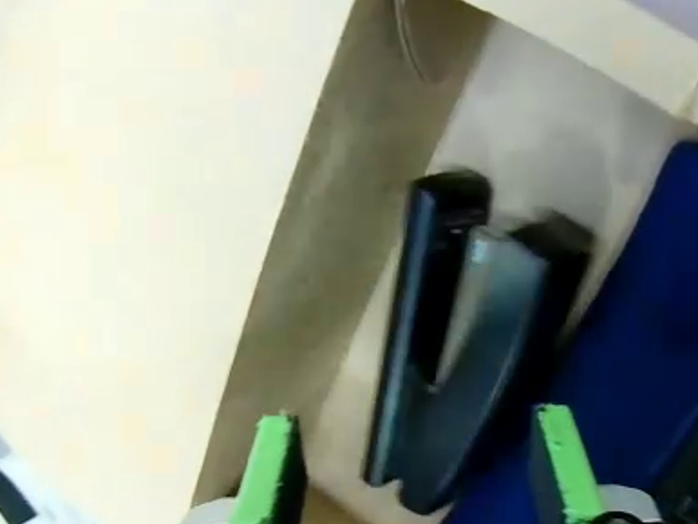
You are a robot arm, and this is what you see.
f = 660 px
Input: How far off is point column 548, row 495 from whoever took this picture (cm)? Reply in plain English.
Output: It's about 11.6 centimeters away.
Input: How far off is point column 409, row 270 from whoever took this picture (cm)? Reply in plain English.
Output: It's about 20.5 centimeters away.
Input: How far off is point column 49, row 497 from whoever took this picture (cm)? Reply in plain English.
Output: It's about 40.6 centimeters away.
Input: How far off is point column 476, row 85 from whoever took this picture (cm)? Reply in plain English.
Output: It's about 21.5 centimeters away.
